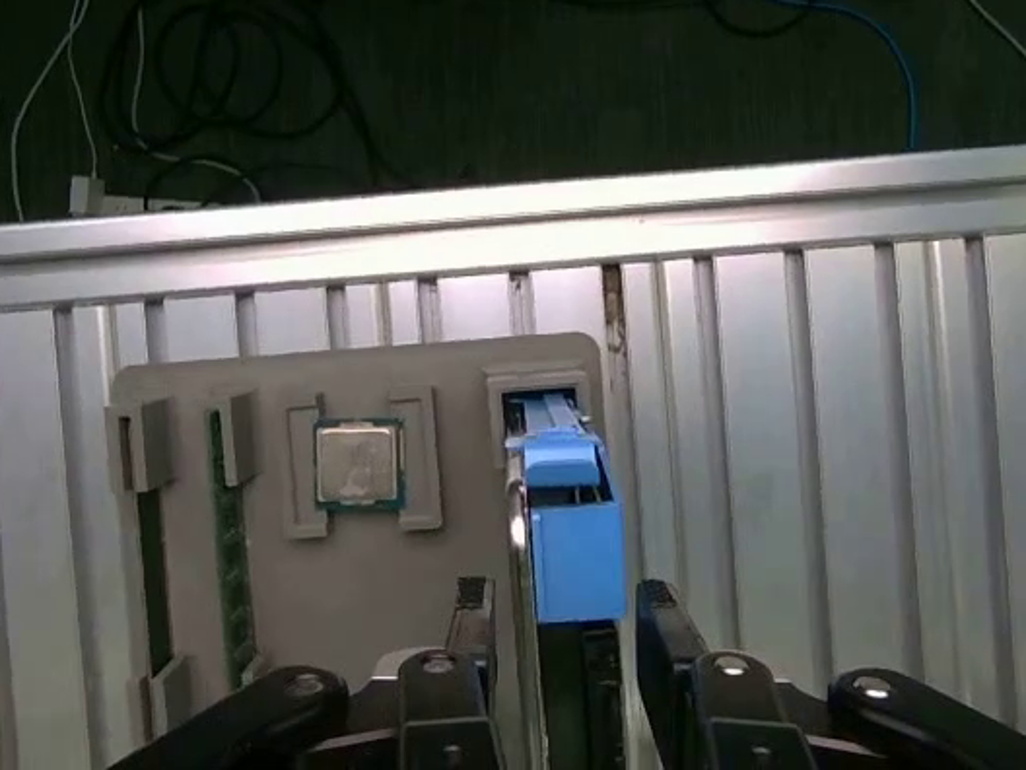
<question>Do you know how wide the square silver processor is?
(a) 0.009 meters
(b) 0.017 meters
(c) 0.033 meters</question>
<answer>c</answer>
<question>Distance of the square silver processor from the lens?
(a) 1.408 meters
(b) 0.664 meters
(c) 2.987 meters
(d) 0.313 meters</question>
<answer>d</answer>
